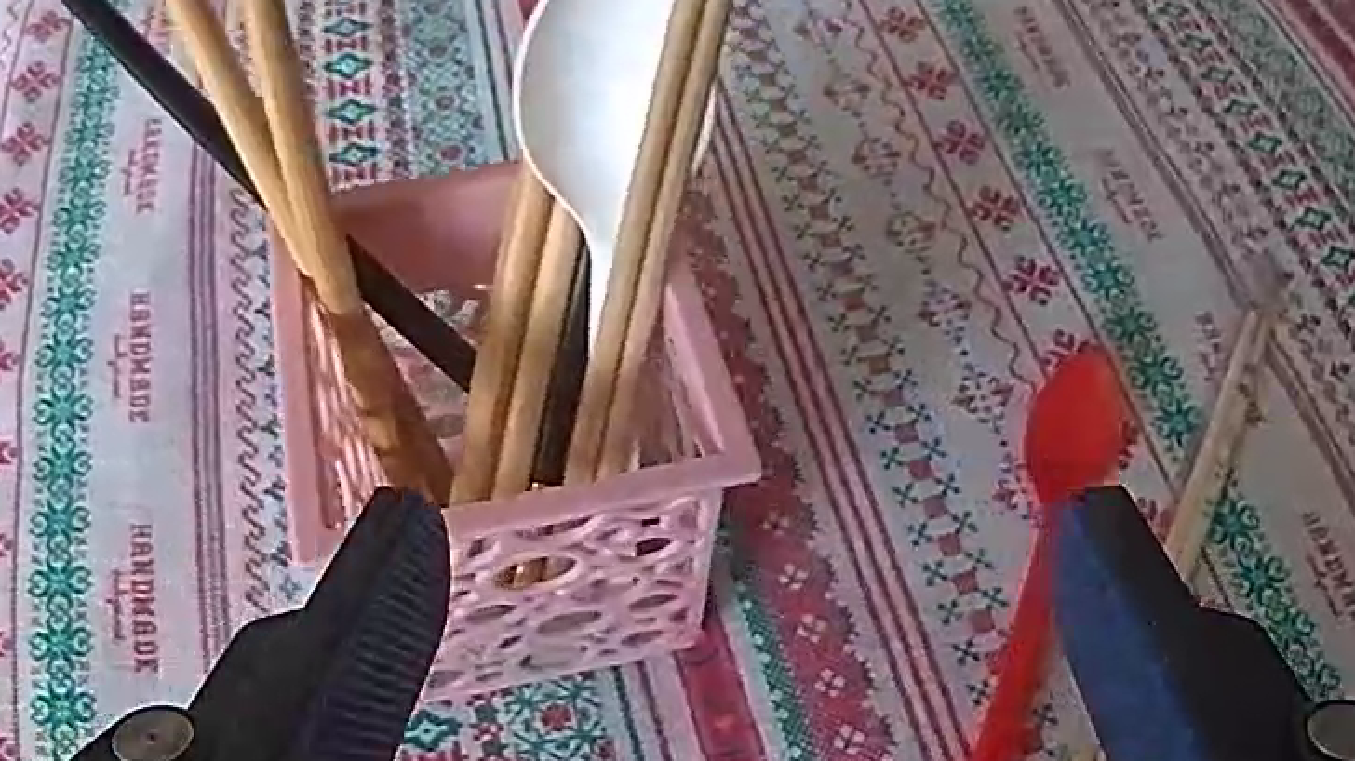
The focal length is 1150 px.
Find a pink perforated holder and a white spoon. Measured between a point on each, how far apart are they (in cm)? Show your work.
Pink perforated holder: pixel (589, 598), depth ≈ 21.8 cm
White spoon: pixel (589, 77), depth ≈ 19.2 cm
Gap in the image plane ≈ 10.0 cm
Depth gap = 21.8 - 19.2 = 2.6 cm
Straight-line distance = √(gap in the image plane² + depth gap²) = √(10.0² + 2.6²) = 10.3 cm
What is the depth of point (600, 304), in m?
0.21
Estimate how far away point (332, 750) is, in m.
0.08
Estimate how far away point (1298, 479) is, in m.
0.30
